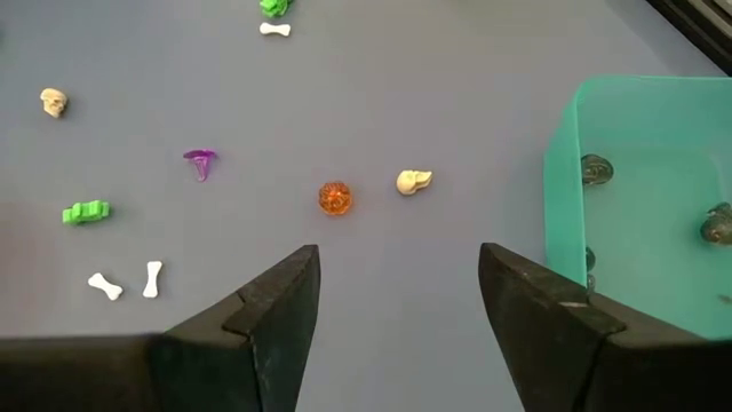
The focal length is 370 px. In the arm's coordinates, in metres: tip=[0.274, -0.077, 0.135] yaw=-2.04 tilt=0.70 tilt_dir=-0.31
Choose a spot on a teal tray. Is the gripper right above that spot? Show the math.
Teal tray: at (641, 172)
Going straight down, the gripper lands at: (409, 302)
Error right in the picture ≈ 0.156 m
Error up in the picture ≈ 0.081 m
Picture right, in the arm's axes = (cos(yaw), sin(yaw)) = (cos(-2.04), sin(-2.04)) = (-0.452, -0.892)
Picture up, in the arm's axes = (-sin(yaw), cos(yaw)) = (0.892, -0.452)
Move = error right × picture right + error up × picture up = 0.156 × (-0.452, -0.892) + 0.081 × (0.892, -0.452) = (0.002, -0.176) m
Goal = tip + move = (0.274, -0.077) + (0.002, -0.176) = (0.276, -0.253) m
Distance to move = √(0.002² + (-0.176)²) = 0.176 m
Lined up (within 0.02 m)? 0.176 ≥ 0.02, so no
